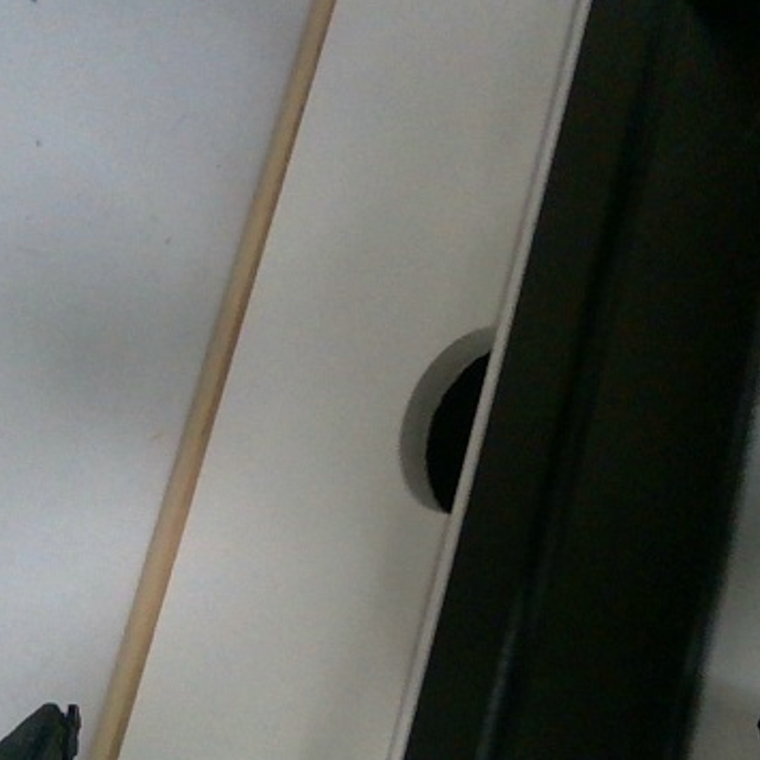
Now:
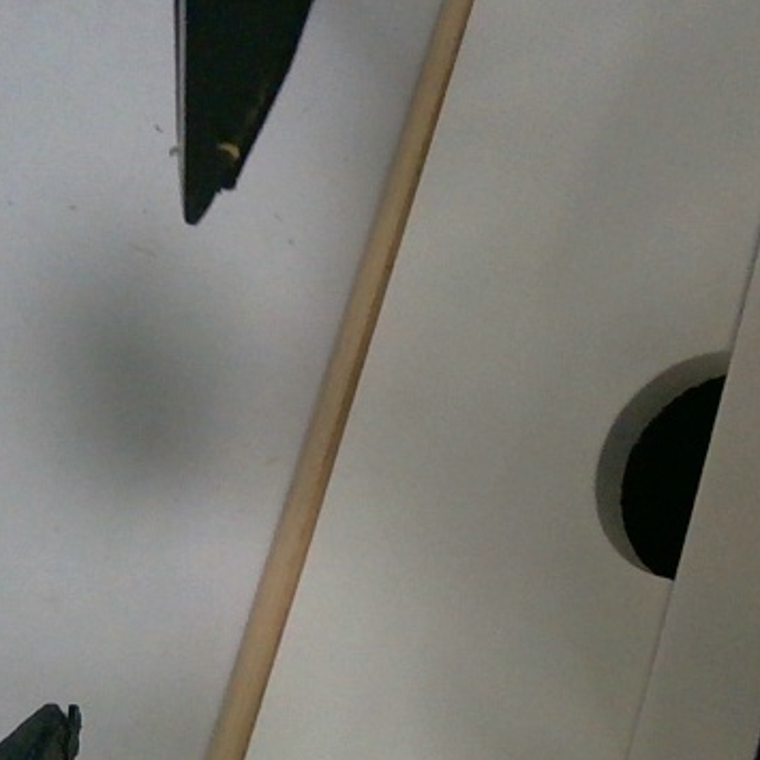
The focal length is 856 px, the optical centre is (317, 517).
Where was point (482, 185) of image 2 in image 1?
[336, 185]
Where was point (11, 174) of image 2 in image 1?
out of view
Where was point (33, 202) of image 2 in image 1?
out of view
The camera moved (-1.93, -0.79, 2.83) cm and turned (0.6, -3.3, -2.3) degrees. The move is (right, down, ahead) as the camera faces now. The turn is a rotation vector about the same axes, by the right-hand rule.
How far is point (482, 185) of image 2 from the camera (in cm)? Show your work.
Match in image 1: (336, 185)
Lens distortion: small
Corrected for the turn = (336, 185) rotated by (-0.6, 3.3, 2.3) degrees = (398, 196)
Disparity in x = 398 - 482 = -84 px
Pixels from centre = 398 - 317 = 81 px
Depth = (focal length * move right - pixels from centre * move ahead) / disparity = (856 * (-1.93) - 81 * 2.83) / (-84) = (-1652.08 - 229.23) / (-84) = -1881.31 / (-84) = 22.4 cm
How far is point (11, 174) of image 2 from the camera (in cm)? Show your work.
Match in image 1: out of view, so can't triangulate
Depth by eye ≈ 18.7 cm
